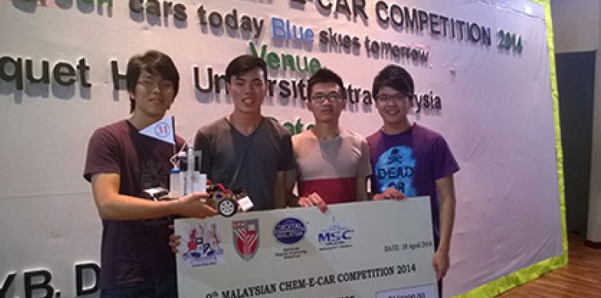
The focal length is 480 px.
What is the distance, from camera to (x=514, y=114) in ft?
12.2

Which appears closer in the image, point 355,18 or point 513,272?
point 355,18

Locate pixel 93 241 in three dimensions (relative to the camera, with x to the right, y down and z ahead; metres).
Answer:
(-0.83, 0.37, 1.90)

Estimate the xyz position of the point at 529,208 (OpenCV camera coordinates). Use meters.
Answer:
(1.87, 0.49, 3.86)

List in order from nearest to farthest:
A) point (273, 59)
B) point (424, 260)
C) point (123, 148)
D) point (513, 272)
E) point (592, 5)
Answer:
point (123, 148) → point (424, 260) → point (273, 59) → point (513, 272) → point (592, 5)

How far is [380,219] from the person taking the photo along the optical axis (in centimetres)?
191

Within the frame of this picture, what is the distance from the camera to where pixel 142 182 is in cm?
169

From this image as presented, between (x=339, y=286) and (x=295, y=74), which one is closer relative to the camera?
(x=339, y=286)

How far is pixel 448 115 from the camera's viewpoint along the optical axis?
3208 mm

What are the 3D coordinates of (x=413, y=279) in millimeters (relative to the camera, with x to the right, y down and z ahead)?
(465, 539, 1948)

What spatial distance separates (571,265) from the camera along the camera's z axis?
4280mm

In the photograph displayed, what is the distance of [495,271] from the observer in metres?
3.53

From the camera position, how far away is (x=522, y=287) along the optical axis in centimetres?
372

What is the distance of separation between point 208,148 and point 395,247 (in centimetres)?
84

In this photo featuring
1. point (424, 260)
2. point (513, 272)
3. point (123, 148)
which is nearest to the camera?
point (123, 148)

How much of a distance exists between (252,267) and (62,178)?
812 millimetres

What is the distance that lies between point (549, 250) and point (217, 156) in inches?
135

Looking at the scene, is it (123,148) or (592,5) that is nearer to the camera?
(123,148)

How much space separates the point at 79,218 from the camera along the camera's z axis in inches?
73.9

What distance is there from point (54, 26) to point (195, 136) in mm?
663

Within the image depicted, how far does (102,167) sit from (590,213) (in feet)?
16.3

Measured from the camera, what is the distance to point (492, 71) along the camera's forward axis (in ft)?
11.6

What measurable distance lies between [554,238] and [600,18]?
232cm
